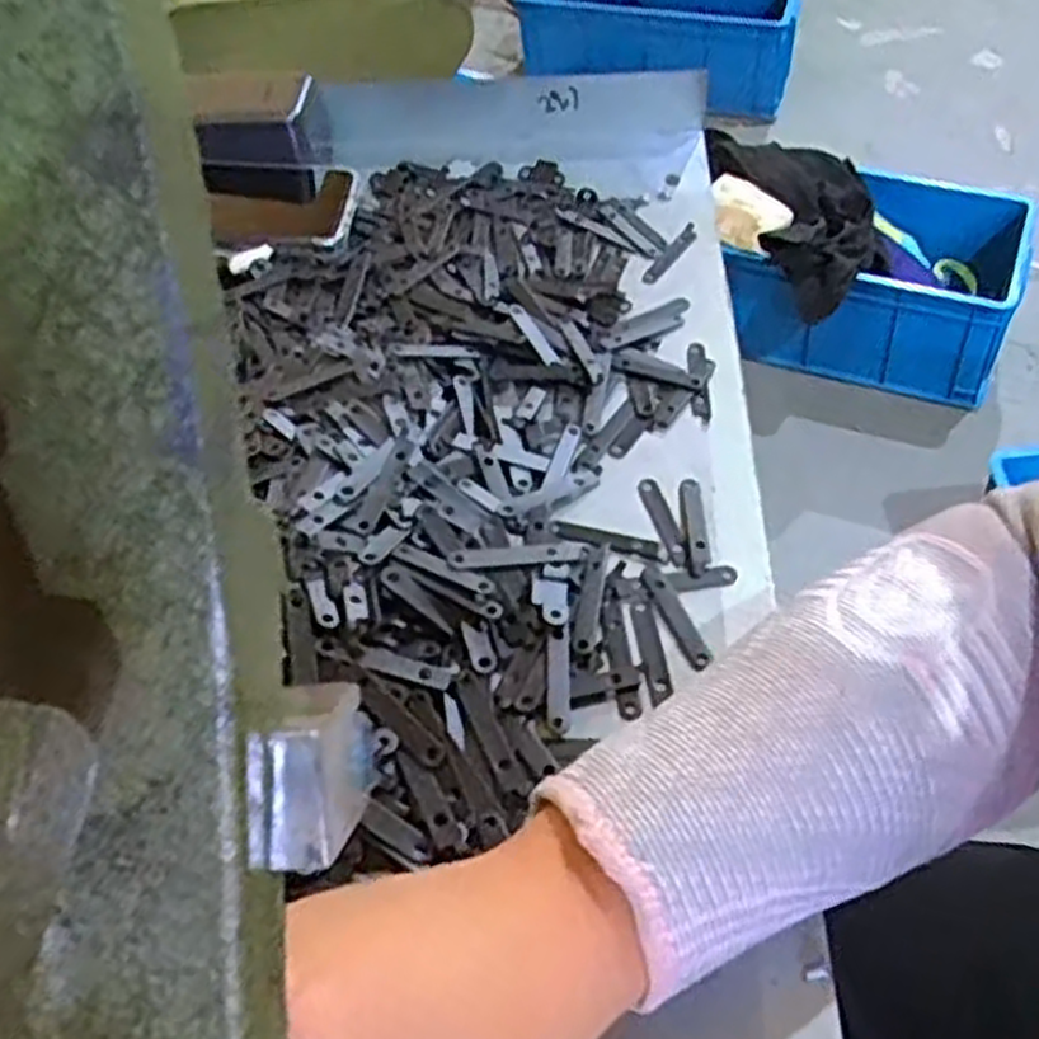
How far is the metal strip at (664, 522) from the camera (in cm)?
43.1
